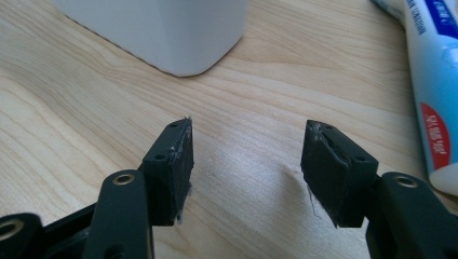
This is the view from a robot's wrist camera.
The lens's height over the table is 0.108 metres.
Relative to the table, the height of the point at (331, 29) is 0.000 metres.
